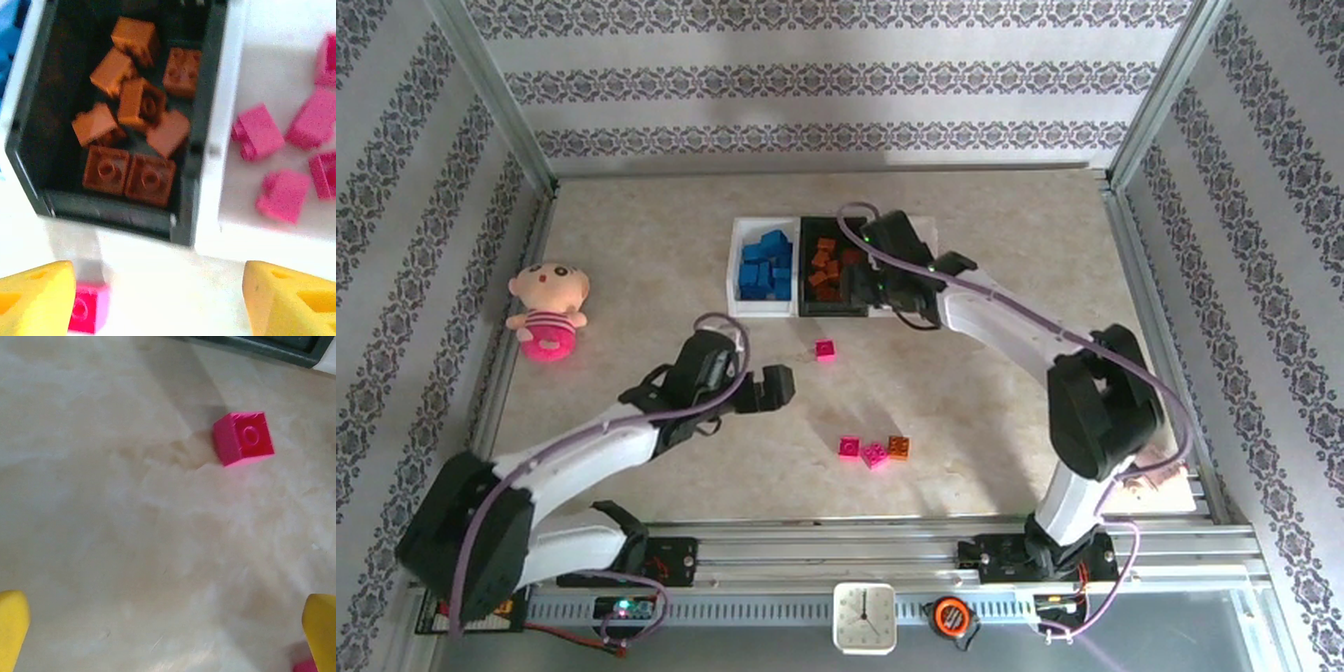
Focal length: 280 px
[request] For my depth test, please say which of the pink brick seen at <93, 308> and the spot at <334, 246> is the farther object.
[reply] The pink brick seen at <93, 308>.
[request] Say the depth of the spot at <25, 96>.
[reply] 6.7 in.
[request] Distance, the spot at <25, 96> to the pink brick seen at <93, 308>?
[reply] 6.0 in.
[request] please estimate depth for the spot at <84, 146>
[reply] 8.2 in.
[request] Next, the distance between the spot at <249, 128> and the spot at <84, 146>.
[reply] 4.8 in.
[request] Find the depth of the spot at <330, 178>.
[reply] 7.3 in.
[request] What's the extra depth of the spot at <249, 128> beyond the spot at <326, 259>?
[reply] 1.1 in.
